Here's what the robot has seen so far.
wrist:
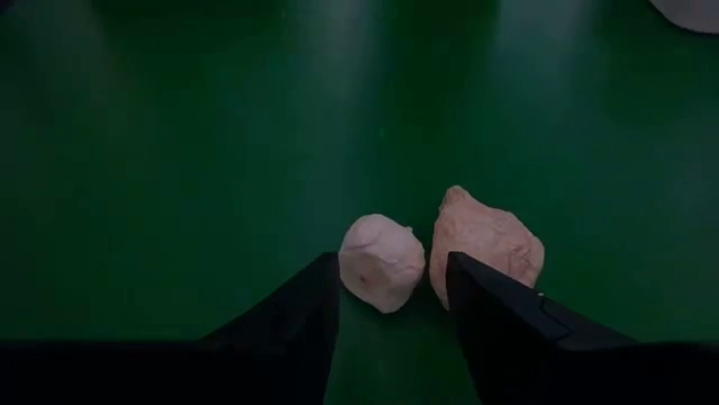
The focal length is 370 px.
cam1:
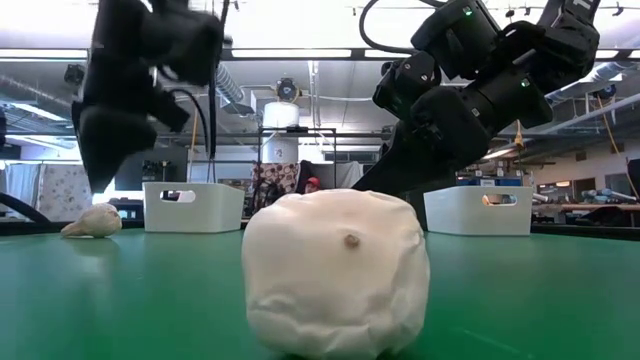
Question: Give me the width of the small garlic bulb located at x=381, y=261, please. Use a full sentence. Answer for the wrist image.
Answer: Edge to edge, the small garlic bulb located at x=381, y=261 spans 3 centimetres.

